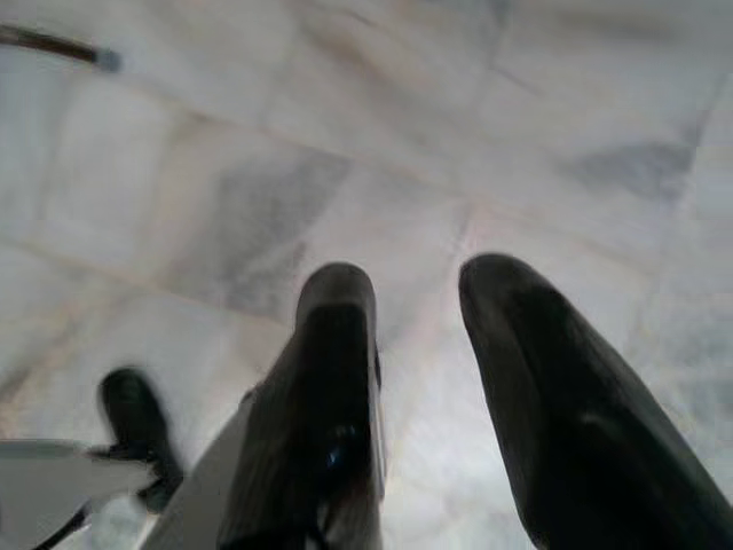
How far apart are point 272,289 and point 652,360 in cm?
56.0

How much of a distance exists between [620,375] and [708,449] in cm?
79.7

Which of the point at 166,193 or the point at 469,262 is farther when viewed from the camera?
the point at 166,193

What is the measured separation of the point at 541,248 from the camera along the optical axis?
0.662 meters

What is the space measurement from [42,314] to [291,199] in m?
0.377

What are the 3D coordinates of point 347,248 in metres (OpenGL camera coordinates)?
(-0.025, 0.028, -0.650)

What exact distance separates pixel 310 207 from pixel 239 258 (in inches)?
4.82

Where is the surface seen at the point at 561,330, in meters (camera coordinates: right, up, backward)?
(0.029, -0.009, -0.066)

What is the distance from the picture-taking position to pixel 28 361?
62.3 cm

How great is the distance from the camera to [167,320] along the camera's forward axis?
63.2 cm

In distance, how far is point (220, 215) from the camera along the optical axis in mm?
648

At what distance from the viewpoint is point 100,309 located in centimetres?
63.0

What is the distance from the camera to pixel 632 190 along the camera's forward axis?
2.255 feet

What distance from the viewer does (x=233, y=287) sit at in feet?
2.099

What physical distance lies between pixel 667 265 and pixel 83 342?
2.776 feet

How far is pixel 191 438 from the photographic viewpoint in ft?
2.035

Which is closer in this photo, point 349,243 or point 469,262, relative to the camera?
point 469,262

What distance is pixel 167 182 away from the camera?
0.650 meters

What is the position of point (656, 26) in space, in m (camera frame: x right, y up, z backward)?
(0.518, 0.427, -0.806)

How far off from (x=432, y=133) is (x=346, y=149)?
0.128 meters
